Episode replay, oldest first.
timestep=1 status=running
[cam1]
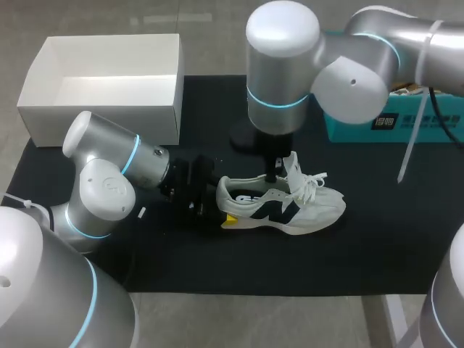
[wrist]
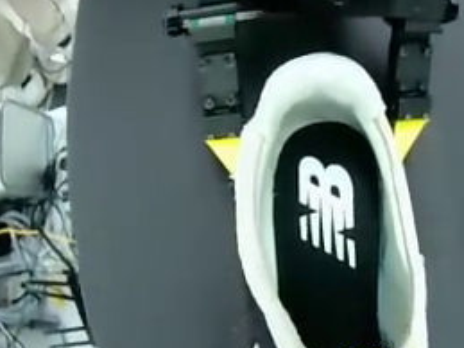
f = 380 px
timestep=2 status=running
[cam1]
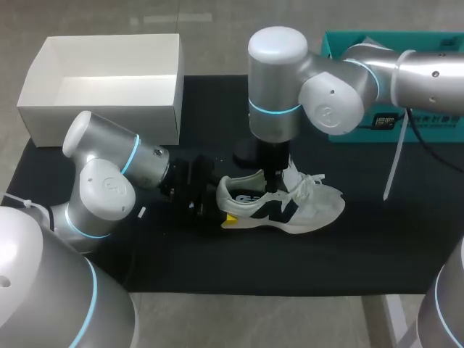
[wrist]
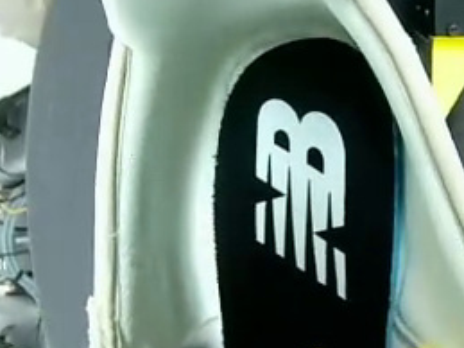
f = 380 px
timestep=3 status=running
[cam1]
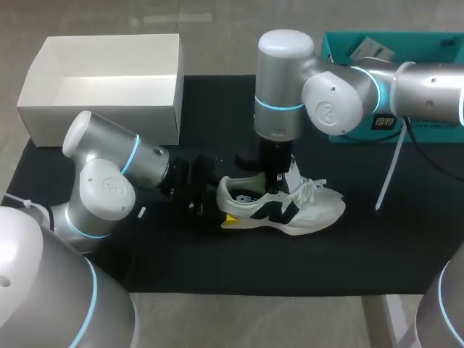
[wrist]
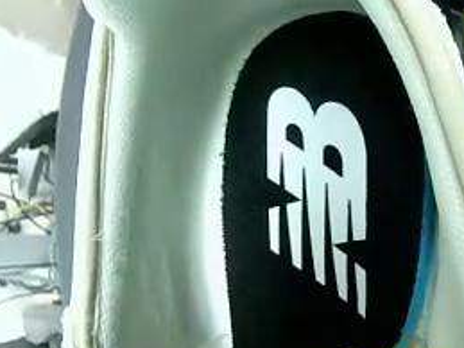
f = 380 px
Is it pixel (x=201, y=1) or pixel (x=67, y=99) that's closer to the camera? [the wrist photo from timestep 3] pixel (x=201, y=1)
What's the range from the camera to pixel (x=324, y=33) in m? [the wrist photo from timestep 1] 0.250
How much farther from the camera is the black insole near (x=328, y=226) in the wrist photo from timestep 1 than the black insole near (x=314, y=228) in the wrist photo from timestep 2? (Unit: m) 0.082
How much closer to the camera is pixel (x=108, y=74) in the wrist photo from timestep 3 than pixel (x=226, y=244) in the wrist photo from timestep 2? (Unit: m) 0.047
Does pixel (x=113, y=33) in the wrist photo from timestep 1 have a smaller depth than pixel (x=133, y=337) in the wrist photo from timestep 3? nope
